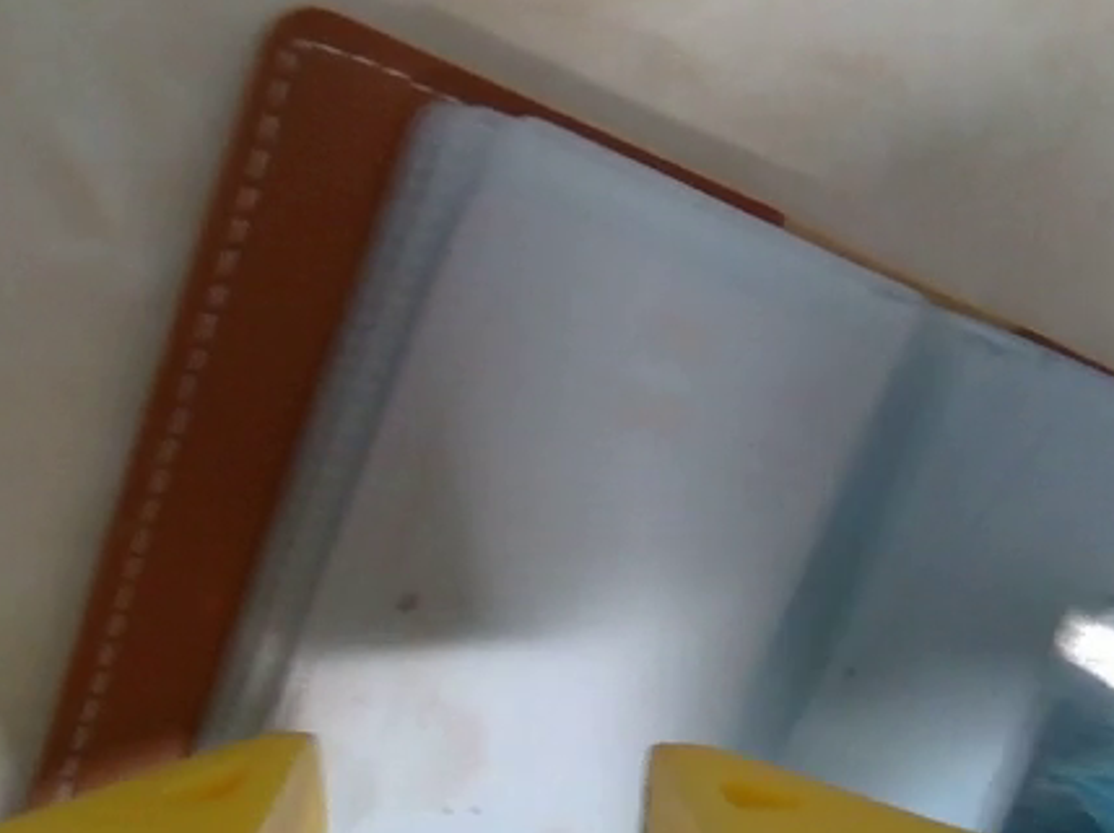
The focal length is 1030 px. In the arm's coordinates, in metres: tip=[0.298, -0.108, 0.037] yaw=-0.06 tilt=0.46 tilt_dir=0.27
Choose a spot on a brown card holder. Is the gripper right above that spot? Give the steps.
Brown card holder: pixel (333, 94)
Where the gripper would land: (419, 698)
Offset right in the image ≈ -0.006 m
Offset up in the image ≈ 0.061 m
Image right, in the arm's axes = (cos(yaw), sin(yaw)) = (cos(-0.06), sin(-0.06)) = (0.998, -0.060)
Image up, in the arm's axes = (-sin(yaw), cos(yaw)) = (0.060, 0.998)
Move = offset right × image right + offset up × image up = -0.006 × (0.998, -0.060) + 0.061 × (0.060, 0.998) = (-0.002, 0.061) m
Target = tip + move = (0.298, -0.108) + (-0.002, 0.061) = (0.296, -0.047) m
Length of the move = √((-0.002)² + 0.061²) = 0.061 m
Lined up (within 0.02 m)? 0.061 ≥ 0.02, so no
